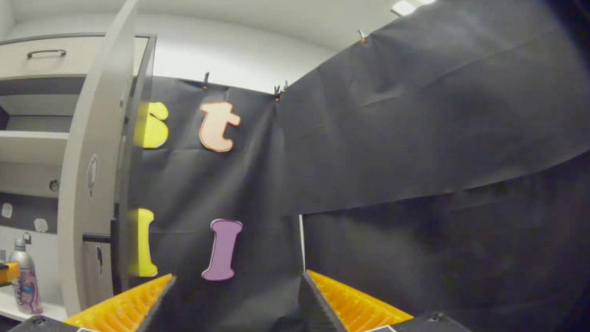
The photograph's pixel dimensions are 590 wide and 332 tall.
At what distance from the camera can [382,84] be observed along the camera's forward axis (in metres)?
0.79

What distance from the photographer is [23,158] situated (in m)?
0.37

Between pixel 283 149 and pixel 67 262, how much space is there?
1.15m

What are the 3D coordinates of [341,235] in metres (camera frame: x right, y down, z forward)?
(0.179, 0.281, 0.877)

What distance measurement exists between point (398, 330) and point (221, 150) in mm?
1099

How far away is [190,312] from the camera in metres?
0.80

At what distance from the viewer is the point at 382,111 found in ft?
2.57

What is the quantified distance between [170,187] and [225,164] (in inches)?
11.01

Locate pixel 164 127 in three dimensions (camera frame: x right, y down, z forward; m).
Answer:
(-0.560, -0.198, 0.972)

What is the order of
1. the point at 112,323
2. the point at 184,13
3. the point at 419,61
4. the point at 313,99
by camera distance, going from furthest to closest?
the point at 184,13
the point at 313,99
the point at 419,61
the point at 112,323

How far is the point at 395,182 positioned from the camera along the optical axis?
2.319 ft

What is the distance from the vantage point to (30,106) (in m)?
0.41

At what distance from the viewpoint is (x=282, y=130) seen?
128.0 centimetres

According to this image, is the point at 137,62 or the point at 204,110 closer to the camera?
the point at 137,62

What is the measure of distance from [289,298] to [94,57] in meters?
1.25

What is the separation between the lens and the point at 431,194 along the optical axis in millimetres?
612

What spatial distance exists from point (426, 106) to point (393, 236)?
0.45 m

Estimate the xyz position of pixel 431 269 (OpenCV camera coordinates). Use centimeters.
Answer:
(42.1, 32.1, 59.4)

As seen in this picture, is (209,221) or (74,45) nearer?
(74,45)

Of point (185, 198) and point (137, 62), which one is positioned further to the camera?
point (185, 198)

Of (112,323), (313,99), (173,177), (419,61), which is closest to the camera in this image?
(112,323)

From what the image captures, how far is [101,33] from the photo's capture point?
436 mm

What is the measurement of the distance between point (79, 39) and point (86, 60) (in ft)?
0.37
